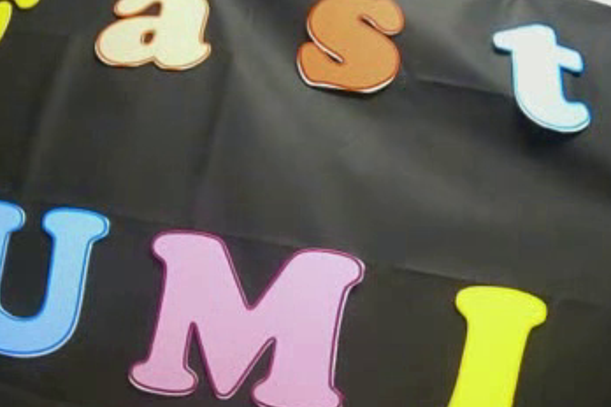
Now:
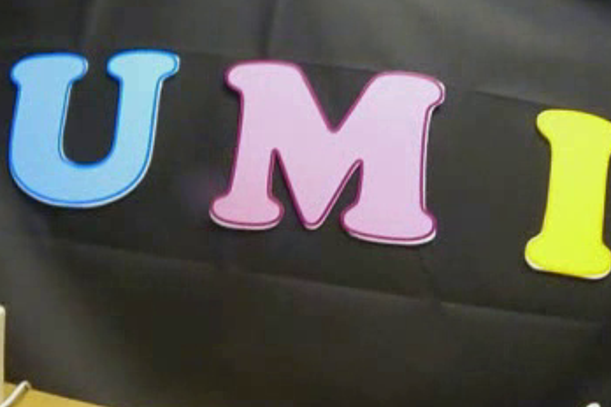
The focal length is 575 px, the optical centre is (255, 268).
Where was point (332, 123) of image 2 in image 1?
[249, 300]
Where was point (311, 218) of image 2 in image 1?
[223, 389]
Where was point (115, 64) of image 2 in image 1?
[49, 219]
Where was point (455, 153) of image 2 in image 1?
[369, 331]
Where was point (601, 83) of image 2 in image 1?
[530, 252]
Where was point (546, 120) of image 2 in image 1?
[466, 297]
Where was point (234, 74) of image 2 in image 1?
[160, 243]
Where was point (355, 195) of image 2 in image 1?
[266, 370]
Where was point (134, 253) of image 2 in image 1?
[59, 402]
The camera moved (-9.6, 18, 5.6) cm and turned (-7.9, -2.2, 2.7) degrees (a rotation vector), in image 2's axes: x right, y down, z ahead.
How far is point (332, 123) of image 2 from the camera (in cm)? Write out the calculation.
Match in image 1: (249, 300)
Lens distortion: too large to triangulate
Estimated depth ~ 85.8 cm
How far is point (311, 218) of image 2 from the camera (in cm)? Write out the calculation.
Match in image 1: (223, 389)
Lens distortion: too large to triangulate
Estimated depth ~ 85.3 cm
